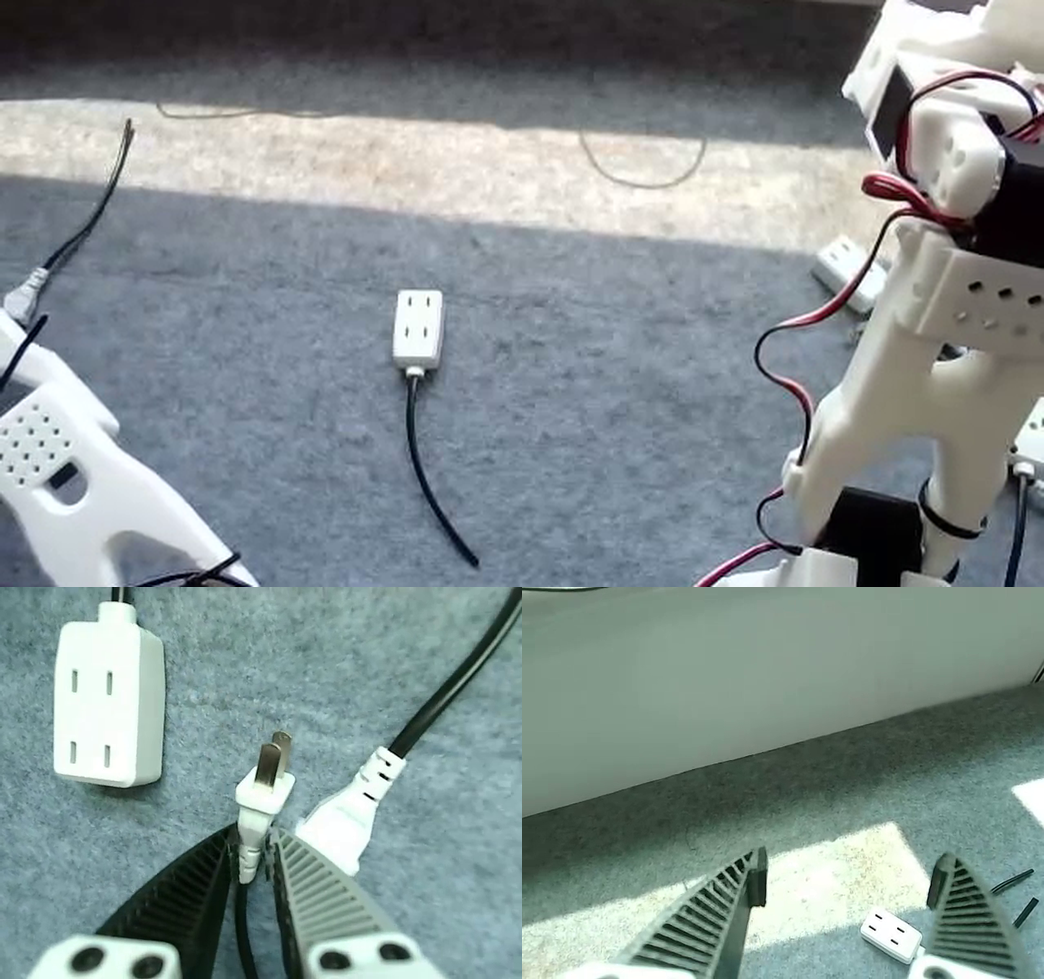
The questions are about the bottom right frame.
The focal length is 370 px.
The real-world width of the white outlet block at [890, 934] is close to 30 mm.
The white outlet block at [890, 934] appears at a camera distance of 323 mm.
